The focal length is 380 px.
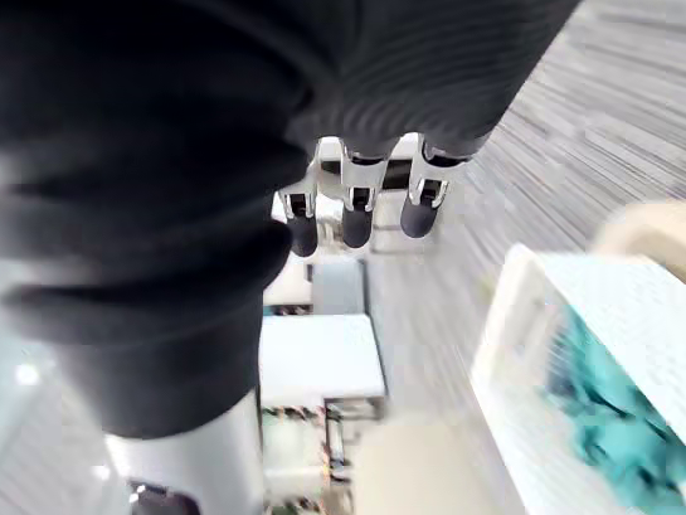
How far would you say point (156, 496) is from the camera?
0.248 ft

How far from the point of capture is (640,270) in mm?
338

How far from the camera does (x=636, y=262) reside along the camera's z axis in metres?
0.349

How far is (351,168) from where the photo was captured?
0.482 feet

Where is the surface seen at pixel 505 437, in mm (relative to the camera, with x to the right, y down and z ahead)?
(199, 222, 473)

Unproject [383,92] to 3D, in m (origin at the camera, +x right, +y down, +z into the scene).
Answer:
(0.007, -0.031, 0.071)

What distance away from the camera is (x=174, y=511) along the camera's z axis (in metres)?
0.078

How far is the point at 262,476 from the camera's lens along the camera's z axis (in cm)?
9.5

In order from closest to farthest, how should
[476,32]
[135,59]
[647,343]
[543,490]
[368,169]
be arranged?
[135,59], [476,32], [368,169], [647,343], [543,490]

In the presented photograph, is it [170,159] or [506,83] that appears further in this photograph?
[506,83]

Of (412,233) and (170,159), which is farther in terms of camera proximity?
(412,233)

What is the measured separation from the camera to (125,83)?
0.041 m

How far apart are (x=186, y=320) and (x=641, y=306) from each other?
0.359m

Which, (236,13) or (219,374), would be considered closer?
(236,13)

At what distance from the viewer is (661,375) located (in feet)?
0.853

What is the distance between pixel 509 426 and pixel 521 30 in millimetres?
518

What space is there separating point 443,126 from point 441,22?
3.0 centimetres

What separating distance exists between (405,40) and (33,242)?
6.0 centimetres

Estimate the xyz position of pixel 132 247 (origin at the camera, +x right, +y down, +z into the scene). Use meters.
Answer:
(-0.028, -0.001, 0.050)

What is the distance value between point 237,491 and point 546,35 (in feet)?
0.359

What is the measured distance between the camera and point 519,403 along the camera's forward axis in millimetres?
497

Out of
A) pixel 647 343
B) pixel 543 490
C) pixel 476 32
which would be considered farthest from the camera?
pixel 543 490
